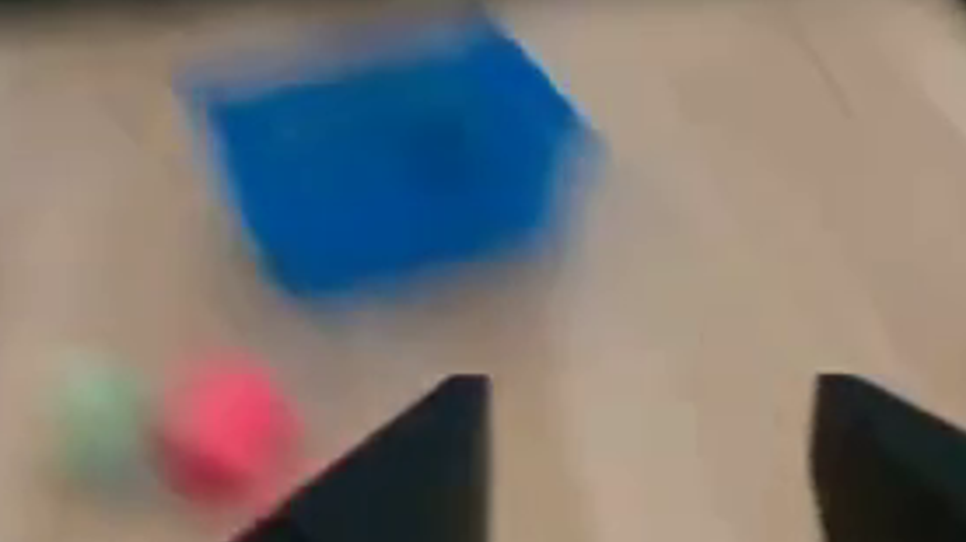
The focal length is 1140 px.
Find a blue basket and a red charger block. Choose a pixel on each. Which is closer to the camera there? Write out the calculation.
Blue basket: at (400, 127), depth ~ 55.7 cm
Red charger block: at (229, 428), depth ~ 38.9 cm
Comparison: 38.9 < 55.7
Closer: red charger block
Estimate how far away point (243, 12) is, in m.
0.674
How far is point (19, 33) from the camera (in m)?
0.656
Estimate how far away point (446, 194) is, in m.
0.477
